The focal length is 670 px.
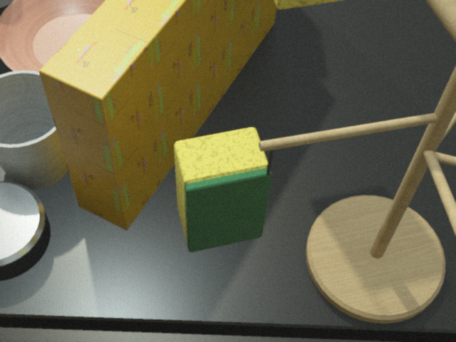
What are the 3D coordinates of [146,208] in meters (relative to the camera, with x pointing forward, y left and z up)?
(0.621, 0.076, -0.035)

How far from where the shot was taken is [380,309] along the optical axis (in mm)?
558

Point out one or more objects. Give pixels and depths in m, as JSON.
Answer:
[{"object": "box", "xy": [143, 90], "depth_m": 0.508}]

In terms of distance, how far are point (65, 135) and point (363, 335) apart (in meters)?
0.30

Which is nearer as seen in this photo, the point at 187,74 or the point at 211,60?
the point at 187,74

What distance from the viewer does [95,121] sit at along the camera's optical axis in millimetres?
479

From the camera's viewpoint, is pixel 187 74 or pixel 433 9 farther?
pixel 187 74

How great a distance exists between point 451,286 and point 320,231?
0.12 meters

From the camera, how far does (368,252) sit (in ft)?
1.93

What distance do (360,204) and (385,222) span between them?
0.08 metres

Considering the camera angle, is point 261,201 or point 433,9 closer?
point 433,9

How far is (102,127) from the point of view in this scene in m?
0.48

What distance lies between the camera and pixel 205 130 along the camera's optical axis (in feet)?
2.21

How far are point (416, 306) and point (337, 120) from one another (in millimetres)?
214

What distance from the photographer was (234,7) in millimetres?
615

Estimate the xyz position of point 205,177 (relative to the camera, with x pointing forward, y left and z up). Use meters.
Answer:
(0.428, 0.014, -0.004)

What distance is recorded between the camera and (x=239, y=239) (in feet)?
1.63

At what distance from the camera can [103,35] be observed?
48.5 cm
